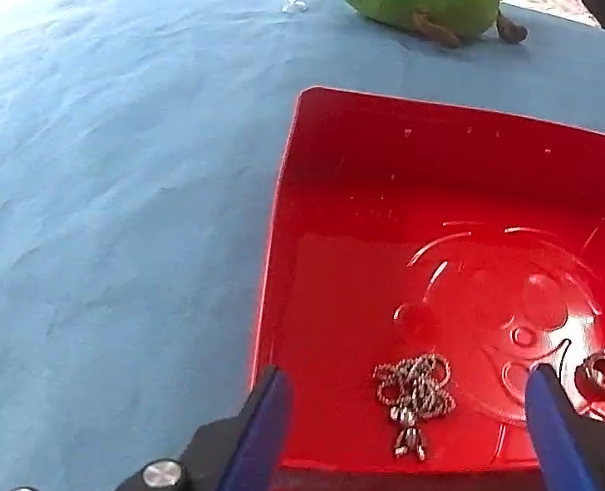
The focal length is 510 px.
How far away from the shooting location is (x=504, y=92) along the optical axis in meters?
0.444

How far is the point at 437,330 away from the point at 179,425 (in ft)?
0.502

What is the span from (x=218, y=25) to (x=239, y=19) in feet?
0.080

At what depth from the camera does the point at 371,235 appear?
0.327 m

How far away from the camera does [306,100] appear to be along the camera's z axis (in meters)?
0.311

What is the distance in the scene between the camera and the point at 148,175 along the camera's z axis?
35.1 centimetres

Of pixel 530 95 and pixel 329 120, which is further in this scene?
pixel 530 95

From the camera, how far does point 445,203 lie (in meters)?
0.349

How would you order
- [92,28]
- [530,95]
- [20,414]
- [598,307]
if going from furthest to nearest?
[92,28] → [530,95] → [598,307] → [20,414]

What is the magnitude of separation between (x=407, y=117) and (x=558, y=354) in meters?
0.179

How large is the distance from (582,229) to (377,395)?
21.1cm

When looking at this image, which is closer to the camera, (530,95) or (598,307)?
(598,307)

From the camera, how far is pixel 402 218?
1.109ft

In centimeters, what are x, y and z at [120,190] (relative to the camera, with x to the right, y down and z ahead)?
(-12.8, -3.8, 34.1)

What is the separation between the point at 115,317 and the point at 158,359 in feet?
0.124

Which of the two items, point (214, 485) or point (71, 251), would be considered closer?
point (214, 485)

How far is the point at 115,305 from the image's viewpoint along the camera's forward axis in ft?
0.932

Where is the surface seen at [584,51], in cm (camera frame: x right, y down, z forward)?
(33.8, -24.6, 53.0)

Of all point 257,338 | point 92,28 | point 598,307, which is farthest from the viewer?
point 92,28

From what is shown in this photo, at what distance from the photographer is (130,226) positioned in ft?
1.054

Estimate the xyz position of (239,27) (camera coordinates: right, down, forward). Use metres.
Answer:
(-0.072, -0.221, 0.490)

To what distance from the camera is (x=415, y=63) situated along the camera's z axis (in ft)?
1.515

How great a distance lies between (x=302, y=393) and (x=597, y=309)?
7.94 inches
